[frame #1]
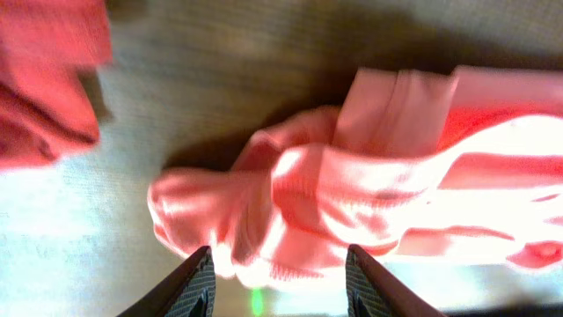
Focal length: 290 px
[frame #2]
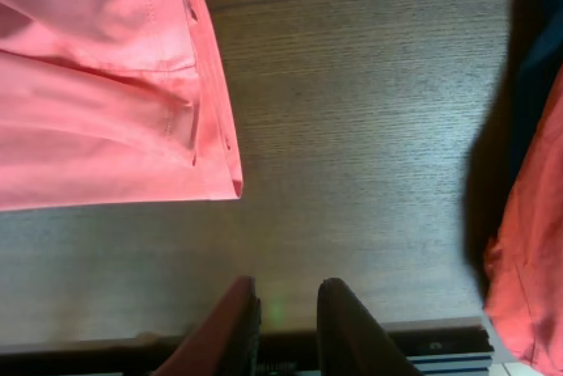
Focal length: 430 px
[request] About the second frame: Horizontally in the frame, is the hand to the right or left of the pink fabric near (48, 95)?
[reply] Right.
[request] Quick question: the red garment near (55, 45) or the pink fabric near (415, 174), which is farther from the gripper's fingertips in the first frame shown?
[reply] The red garment.
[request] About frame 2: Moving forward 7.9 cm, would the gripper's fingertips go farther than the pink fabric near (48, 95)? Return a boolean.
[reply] False
